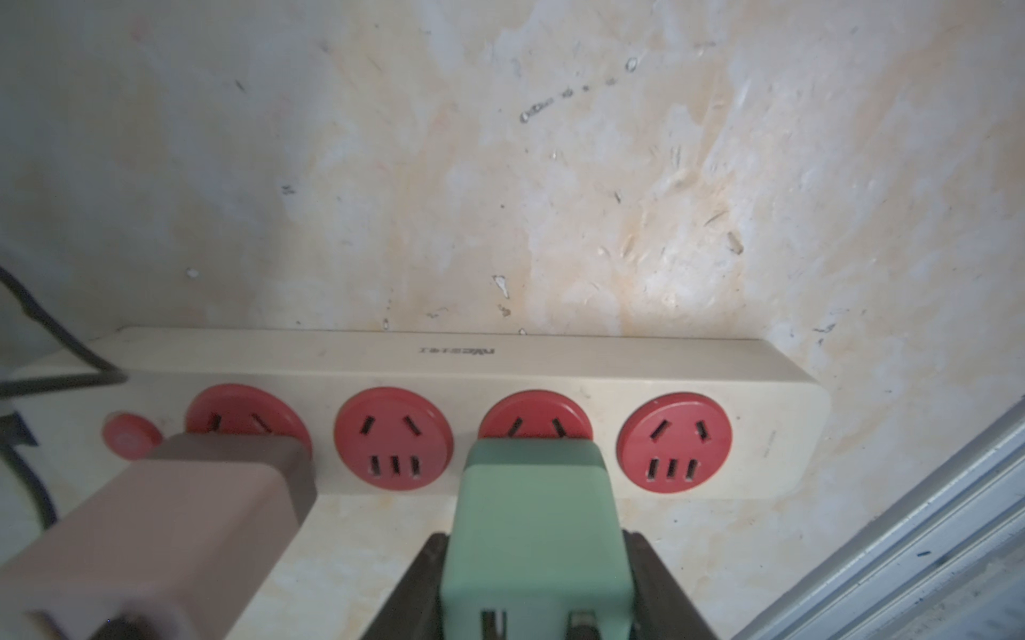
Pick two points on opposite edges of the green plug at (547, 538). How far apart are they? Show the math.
Physical span ≈ 3.8 cm
Edge pixels: (449, 538), (623, 538)
Span in pixels = 623 - 449 = 174 px
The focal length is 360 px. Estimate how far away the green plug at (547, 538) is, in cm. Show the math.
Distance from the camera = focal length * physical span / span in pixels = 360 * 3.8 / 174 = 7.9 cm
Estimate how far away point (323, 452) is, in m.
0.112
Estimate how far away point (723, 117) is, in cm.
10.5
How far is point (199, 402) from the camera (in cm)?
10.6
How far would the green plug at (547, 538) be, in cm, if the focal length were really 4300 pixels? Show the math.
Distance from the camera = focal length * physical span / span in pixels = 4300 * 3.8 / 174 = 93.9 cm
